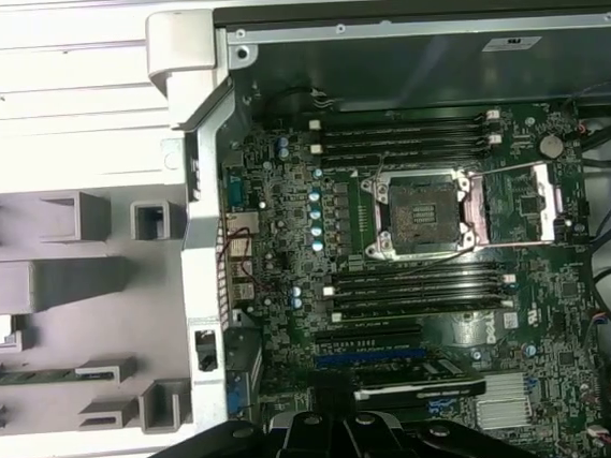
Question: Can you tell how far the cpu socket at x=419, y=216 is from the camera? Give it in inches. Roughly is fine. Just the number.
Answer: 14

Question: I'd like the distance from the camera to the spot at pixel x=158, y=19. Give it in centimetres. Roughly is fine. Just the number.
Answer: 21

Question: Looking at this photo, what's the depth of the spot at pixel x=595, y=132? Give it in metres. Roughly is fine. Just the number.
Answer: 0.38

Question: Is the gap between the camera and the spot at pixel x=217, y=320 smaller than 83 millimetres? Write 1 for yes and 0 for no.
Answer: 0

